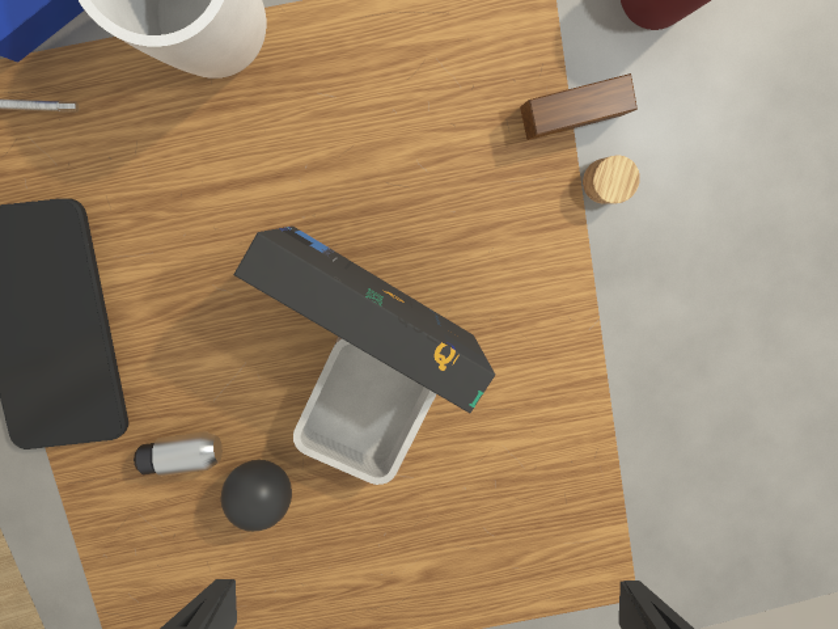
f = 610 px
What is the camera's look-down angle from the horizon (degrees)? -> 80
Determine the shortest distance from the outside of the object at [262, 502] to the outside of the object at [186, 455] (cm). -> 1
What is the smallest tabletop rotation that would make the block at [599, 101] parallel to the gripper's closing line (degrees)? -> 14
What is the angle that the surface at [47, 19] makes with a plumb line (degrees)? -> 0
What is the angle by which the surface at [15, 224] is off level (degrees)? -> 0
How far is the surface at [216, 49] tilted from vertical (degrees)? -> 1
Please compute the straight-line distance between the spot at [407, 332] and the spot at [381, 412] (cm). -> 11
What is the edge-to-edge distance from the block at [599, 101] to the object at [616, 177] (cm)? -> 2
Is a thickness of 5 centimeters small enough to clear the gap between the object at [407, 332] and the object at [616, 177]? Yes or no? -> yes
